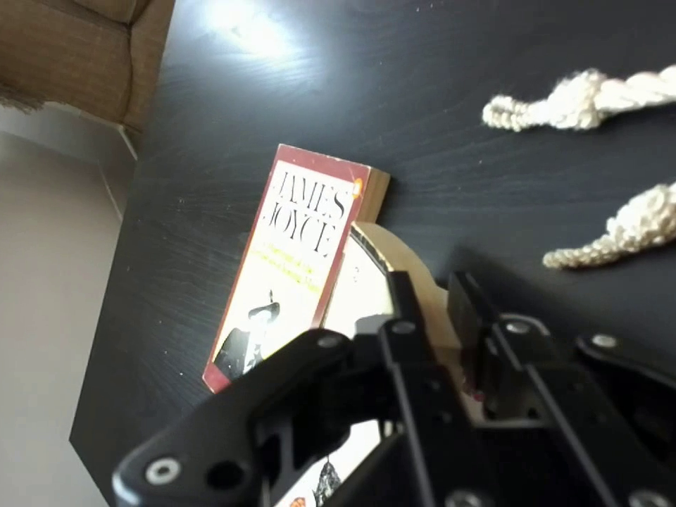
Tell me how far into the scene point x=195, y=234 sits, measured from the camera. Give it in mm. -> 470 mm
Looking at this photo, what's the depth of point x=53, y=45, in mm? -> 1100 mm
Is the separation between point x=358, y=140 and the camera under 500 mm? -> yes
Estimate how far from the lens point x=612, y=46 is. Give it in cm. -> 21.5 cm
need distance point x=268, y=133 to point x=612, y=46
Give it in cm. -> 25.5 cm
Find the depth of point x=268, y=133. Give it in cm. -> 40.6 cm
